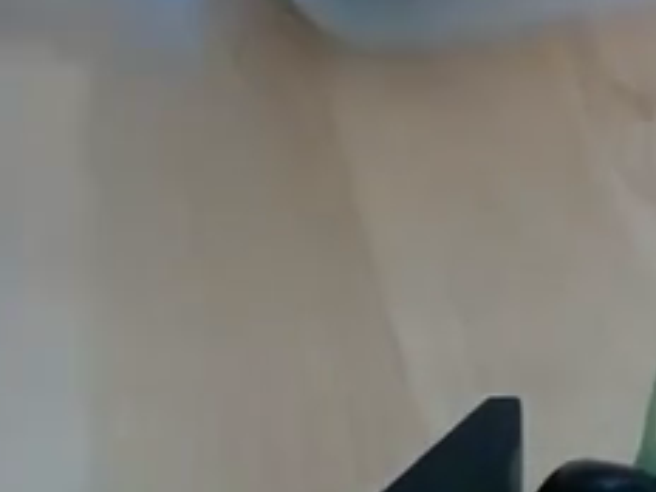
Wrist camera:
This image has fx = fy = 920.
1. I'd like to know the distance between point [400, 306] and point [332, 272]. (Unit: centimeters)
My estimate is 1.4 cm.
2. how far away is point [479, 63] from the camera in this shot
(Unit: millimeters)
That's 200 mm.
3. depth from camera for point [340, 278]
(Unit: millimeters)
160 mm or so.
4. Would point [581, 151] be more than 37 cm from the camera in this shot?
No
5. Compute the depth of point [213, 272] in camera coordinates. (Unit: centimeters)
Point [213, 272] sits about 16.3 cm away.
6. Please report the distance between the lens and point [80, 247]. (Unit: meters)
0.169 m or so.
